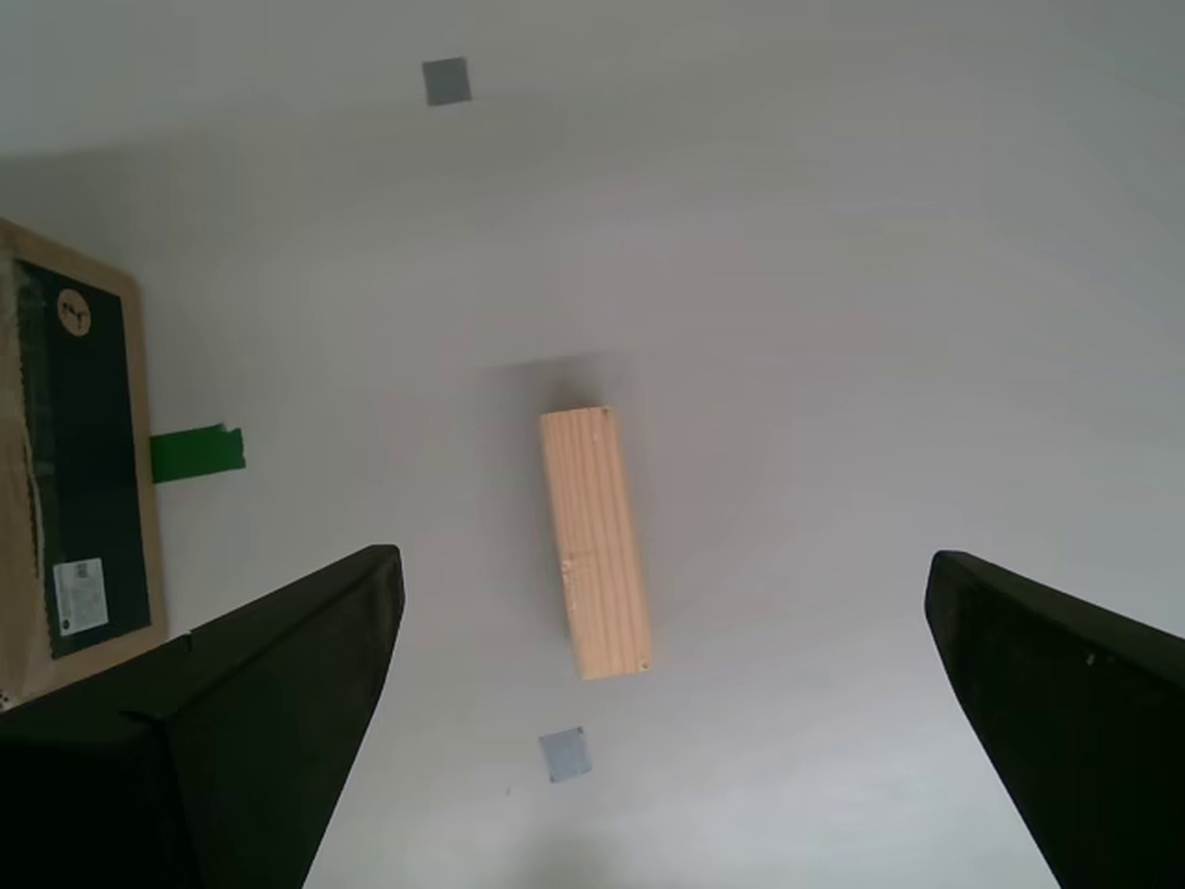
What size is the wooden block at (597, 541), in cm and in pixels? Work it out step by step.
Actual span ~ 12.3 cm
Endpoints: (578, 409), (617, 675)
Span in pixels = sqrt((617 - 578)**2 + (675 - 409)**2) = 269 px
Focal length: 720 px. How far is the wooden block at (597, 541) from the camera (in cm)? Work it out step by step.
Distance = focal length * actual span / span in pixels = 720 * 12.3 / 269 = 32.9 cm
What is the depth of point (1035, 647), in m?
0.082
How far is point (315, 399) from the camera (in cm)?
38.7
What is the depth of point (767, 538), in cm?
39.1
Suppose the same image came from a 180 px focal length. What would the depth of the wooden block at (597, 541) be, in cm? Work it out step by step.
Distance = focal length * actual span / span in pixels = 180 * 12.3 / 269 = 8.2 cm
